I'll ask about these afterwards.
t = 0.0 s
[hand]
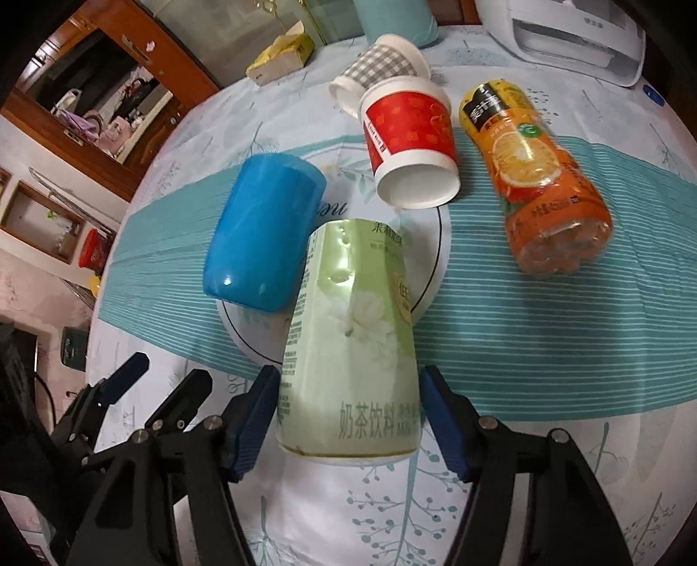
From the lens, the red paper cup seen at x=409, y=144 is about 12.8 cm away.
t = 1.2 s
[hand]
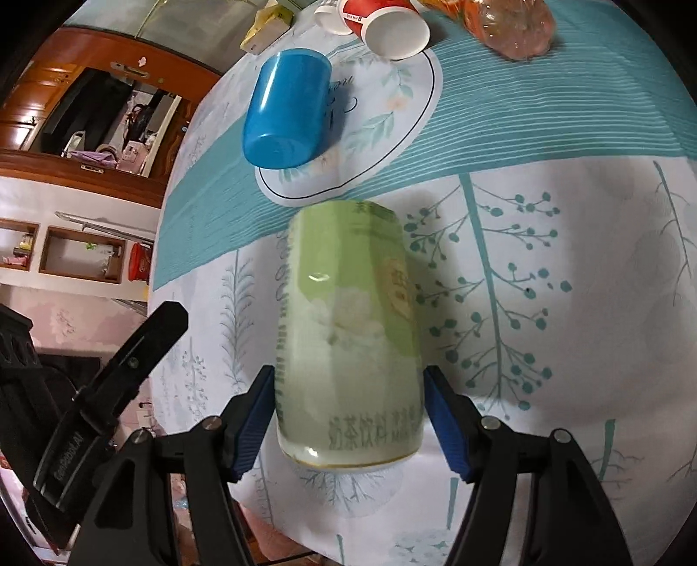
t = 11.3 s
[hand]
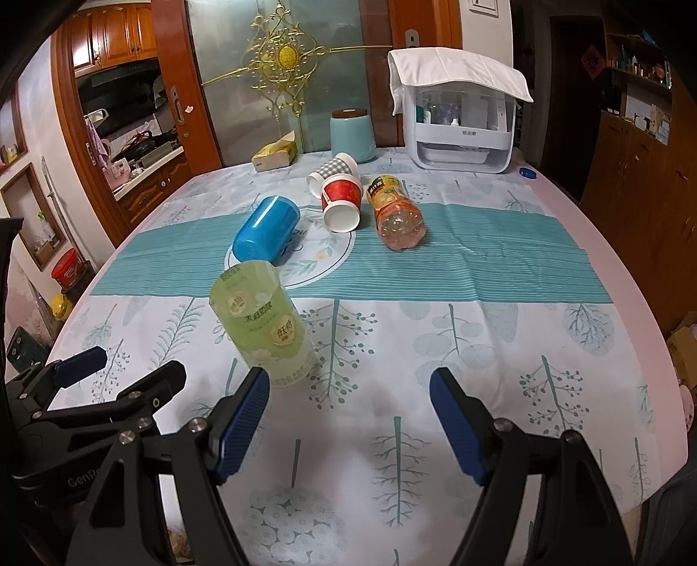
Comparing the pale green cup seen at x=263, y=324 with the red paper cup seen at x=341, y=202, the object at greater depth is the red paper cup.
